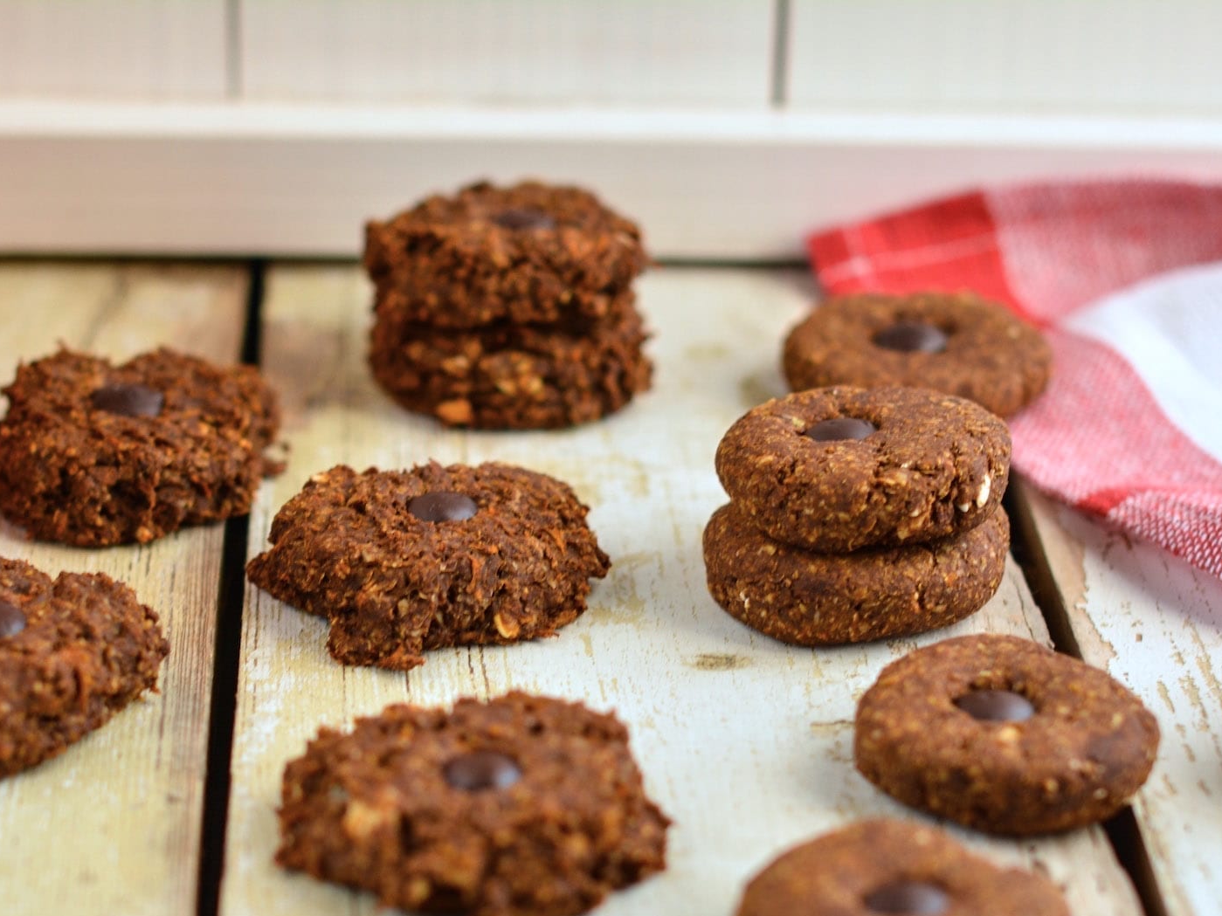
To fit around the stacked cookie pile at pixel (858, 515), the fingers should spread 5.9 cm.
The camera depth at the stacked cookie pile at pixel (858, 515) is 52.0 cm.
The camera is separated from the rough textured cookie at pixel (476, 810) by 46.3 cm.
